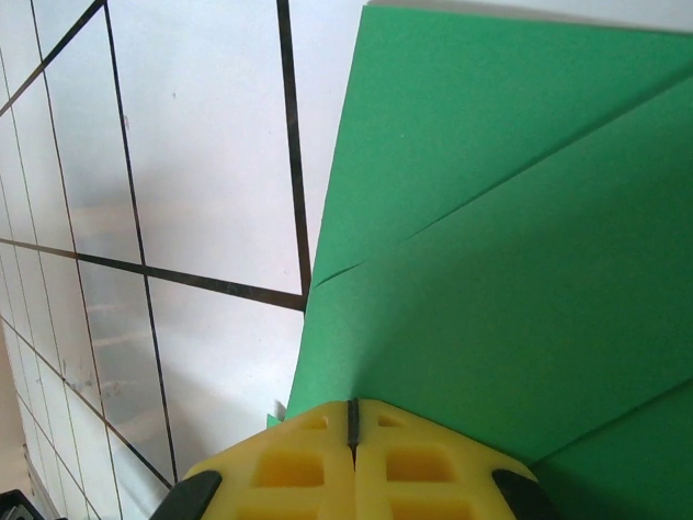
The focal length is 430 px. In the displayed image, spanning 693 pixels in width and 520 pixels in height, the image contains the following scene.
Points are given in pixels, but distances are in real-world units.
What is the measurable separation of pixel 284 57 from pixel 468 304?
0.213 feet

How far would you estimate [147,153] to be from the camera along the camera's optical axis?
0.494 ft

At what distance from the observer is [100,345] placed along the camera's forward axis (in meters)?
0.235

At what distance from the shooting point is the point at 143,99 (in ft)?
0.480

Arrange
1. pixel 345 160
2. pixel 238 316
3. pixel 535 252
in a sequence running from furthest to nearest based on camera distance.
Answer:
pixel 238 316 > pixel 345 160 > pixel 535 252

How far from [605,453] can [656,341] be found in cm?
1.8

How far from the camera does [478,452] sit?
0.067m

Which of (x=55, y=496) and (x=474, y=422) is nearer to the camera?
(x=474, y=422)

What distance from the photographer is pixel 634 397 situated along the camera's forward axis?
5.6 centimetres

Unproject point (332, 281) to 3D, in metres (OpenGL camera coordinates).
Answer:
(-0.003, -0.005, -0.092)

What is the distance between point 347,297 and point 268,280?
0.099ft

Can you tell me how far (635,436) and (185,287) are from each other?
13.0 cm

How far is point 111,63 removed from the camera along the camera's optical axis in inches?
6.33

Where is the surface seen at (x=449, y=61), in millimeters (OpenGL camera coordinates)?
(16, 30, -66)

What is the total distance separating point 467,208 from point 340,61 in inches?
1.54

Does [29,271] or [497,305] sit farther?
[29,271]

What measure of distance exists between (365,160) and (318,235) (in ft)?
0.073

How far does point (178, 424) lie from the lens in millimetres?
173

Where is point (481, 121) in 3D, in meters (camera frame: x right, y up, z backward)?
(0.020, 0.020, -0.063)

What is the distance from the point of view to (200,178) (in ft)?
0.419

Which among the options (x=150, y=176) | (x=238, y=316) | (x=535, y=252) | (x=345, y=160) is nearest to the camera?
(x=535, y=252)

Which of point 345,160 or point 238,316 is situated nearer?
point 345,160

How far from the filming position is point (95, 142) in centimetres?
18.6
